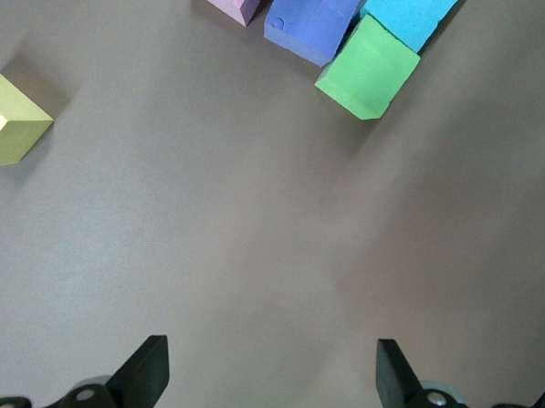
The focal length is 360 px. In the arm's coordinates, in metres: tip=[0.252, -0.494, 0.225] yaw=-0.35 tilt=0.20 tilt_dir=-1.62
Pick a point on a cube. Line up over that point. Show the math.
Cube: at (309, 27)
Going straight down, the gripper lands at: (272, 220)
Gap right in the picture ≈ 0.036 m
Gap up in the picture ≈ 0.178 m
Picture right, in the arm's axes = (cos(yaw), sin(yaw)) = (cos(-0.35), sin(-0.35)) = (0.939, -0.343)
Picture up, in the arm's axes = (-sin(yaw), cos(yaw)) = (0.343, 0.939)
Move = gap right × picture right + gap up × picture up = 0.036 × (0.939, -0.343) + 0.178 × (0.343, 0.939) = (0.095, 0.155) m
Target = tip + move = (0.252, -0.494) + (0.095, 0.155) = (0.347, -0.339) m
Length of the move = √(0.095² + 0.155²) = 0.182 m
Lined up before the move (within 0.02 m)? 0.182 ≥ 0.02, so no
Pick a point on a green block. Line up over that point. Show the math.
Green block: at (374, 64)
Going straight down, the gripper lands at: (272, 220)
Gap right in the picture ≈ 0.091 m
Gap up in the picture ≈ 0.150 m
Picture right, in the arm's axes = (cos(yaw), sin(yaw)) = (cos(-0.35), sin(-0.35)) = (0.939, -0.343)
Picture up, in the arm's axes = (-sin(yaw), cos(yaw)) = (0.343, 0.939)
Move = gap right × picture right + gap up × picture up = 0.091 × (0.939, -0.343) + 0.150 × (0.343, 0.939) = (0.137, 0.110) m
Target = tip + move = (0.252, -0.494) + (0.137, 0.110) = (0.389, -0.384) m
Length of the move = √(0.137² + 0.110²) = 0.176 m
Lined up before the move (within 0.02 m)? 0.176 ≥ 0.02, so no
